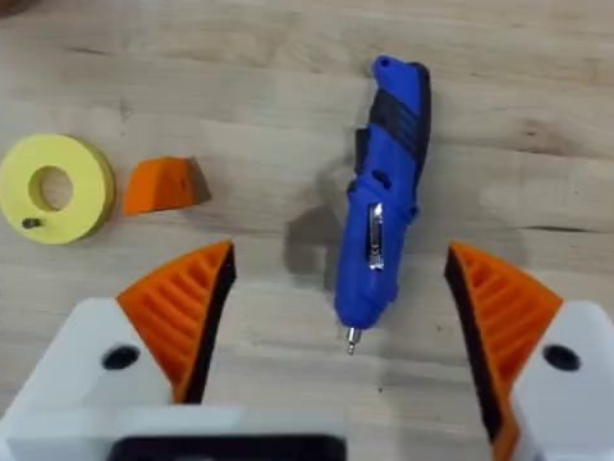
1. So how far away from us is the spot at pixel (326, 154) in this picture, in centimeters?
Approx. 38.6 cm.
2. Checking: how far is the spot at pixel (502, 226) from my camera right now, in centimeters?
Approx. 38.2 cm.
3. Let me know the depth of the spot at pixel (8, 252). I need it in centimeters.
Approx. 41.2 cm.
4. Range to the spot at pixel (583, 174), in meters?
Approx. 0.373 m.
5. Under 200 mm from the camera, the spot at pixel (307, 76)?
No.
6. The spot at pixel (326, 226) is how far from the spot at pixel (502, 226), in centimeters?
Approx. 14.6 cm.
